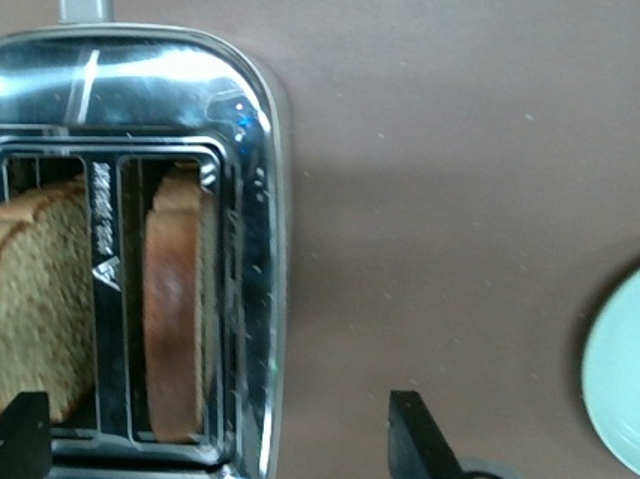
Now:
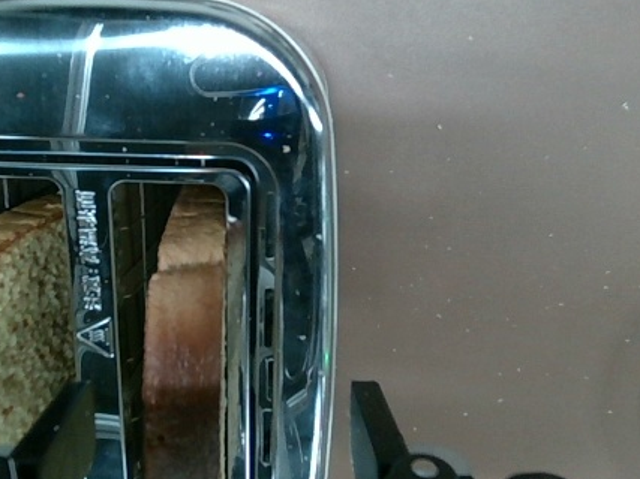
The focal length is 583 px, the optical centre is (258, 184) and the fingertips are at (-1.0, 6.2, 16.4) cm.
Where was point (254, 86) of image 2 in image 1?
[221, 89]
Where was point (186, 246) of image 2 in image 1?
[172, 197]
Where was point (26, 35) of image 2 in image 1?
[59, 55]
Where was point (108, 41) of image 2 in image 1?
[118, 59]
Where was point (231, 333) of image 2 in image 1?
[204, 261]
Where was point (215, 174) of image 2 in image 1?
[193, 152]
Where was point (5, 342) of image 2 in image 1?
[40, 275]
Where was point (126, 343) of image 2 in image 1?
[129, 283]
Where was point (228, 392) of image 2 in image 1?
[203, 311]
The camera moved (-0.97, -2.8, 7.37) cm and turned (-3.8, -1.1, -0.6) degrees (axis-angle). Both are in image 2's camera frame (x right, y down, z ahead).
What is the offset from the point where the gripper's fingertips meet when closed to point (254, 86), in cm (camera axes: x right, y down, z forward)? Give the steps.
Same point in image 1: (221, 89)
Lens distortion: small
With the camera's turn undone = (221, 89) rotated by (3.8, 1.1, 0.6) degrees = (233, 49)
Parallax in y = 49 - 86 = -37 px
Pixels from centre = 49 - 184 = -135 px
Depth = (focal length * move down - pixels from centre * move ahead) / parallax = (583 * (-2.8) - (-135) * 7.37) / (-37) = (-1632.4 - (-994.95)) / (-37) = -637.45 / (-37) = 17.2 cm
Right of the camera = (x - centre x) * depth / focal length = (254 - 258) * 17.2 / 583 = -0.1 cm
Down from the camera = (y - centre y) * depth / focal length = (86 - 184) * 17.2 / 583 = -2.9 cm
From the fingertips = (right, down, depth) - fingertips = (-0.1, -2.9, 17.2) - (-1.0, 6.2, 16.4) = (0.9, -9.1, 0.8) cm
Between the fingers? no
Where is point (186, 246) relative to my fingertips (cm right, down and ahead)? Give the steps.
Same point in image 1: (172, 197)
Lens distortion: small
With the camera's turn undone = (172, 197) rotated by (3.8, 1.1, 0.6) degrees = (183, 157)
Parallax in y = 157 - 246 = -89 px
Pixels from centre = 157 - 184 = -27 px
Depth = (focal length * move down - pixels from centre * move ahead) / parallax = (583 * (-2.8) - (-27) * 7.37) / (-89) = (-1632.4 - (-198.99)) / (-89) = -1433.41 / (-89) = 16.1 cm
Right of the camera = (x - centre x) * depth / focal length = (186 - 258) * 16.1 / 583 = -2.0 cm
Down from the camera = (y - centre y) * depth / focal length = (246 - 184) * 16.1 / 583 = 1.7 cm
From the fingertips = (right, down, depth) - fingertips = (-2.0, 1.7, 16.1) - (-1.0, 6.2, 16.4) = (-1.0, -4.5, -0.3) cm
Between the fingers? no
